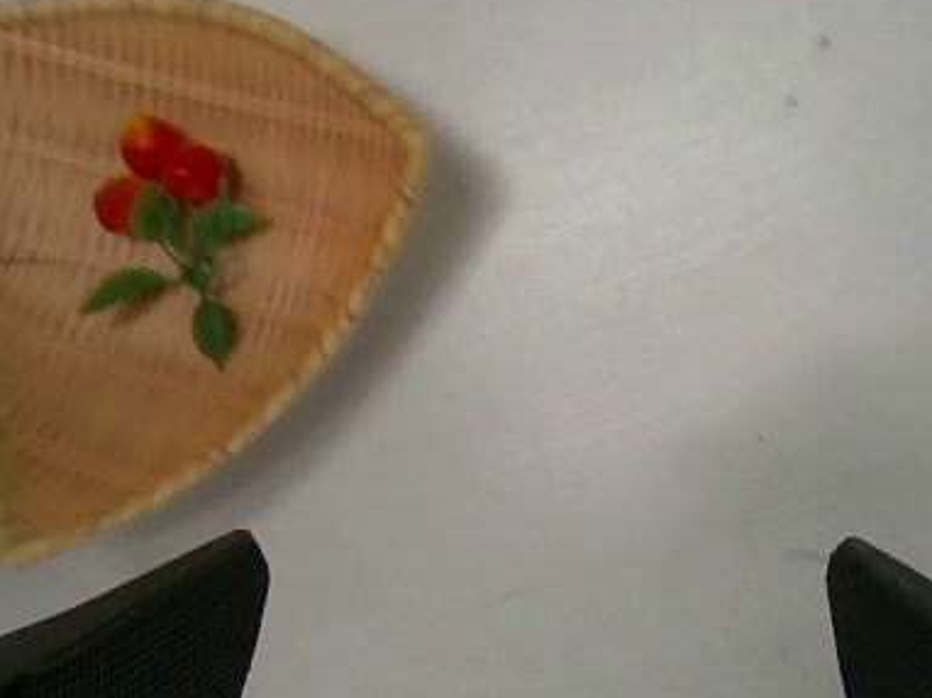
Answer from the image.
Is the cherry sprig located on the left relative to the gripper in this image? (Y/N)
Y
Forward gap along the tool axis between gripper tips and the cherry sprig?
23.2 centimetres
